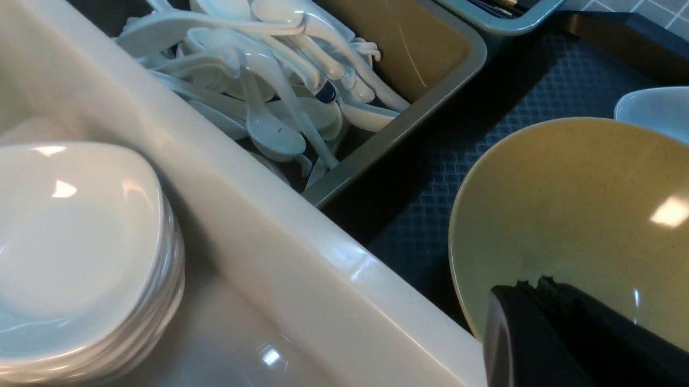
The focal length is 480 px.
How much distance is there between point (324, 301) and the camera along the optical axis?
24.7cm

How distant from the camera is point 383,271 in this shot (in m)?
0.214

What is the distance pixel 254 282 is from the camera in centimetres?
30.9

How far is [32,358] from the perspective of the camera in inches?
8.81

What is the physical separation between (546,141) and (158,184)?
25.8 centimetres

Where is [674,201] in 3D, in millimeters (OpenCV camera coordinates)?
(236, 1, 351)

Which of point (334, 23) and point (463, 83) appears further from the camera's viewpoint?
point (334, 23)

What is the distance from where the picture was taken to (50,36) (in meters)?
0.282

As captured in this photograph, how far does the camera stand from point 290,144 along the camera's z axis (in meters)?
0.365

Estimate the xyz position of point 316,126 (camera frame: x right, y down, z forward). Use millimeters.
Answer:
(-24, -59, 389)

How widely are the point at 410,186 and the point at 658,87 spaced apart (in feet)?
0.939

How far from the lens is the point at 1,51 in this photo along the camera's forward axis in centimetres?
35.7

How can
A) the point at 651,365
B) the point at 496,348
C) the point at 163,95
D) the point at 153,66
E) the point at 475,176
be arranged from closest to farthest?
the point at 651,365, the point at 496,348, the point at 163,95, the point at 475,176, the point at 153,66

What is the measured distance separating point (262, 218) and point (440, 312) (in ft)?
0.308

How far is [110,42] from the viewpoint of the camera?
10.85 inches

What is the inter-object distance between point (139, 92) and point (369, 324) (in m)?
0.169

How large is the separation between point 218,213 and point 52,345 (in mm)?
100

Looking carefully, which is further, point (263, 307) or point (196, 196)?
point (263, 307)

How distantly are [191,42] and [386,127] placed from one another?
6.85 inches

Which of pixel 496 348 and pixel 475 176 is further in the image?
pixel 475 176

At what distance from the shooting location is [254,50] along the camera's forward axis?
14.69 inches

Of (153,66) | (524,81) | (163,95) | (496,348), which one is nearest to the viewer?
(496,348)

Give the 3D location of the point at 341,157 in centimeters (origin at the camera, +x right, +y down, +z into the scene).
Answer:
(-0.5, -3.5, 40.5)
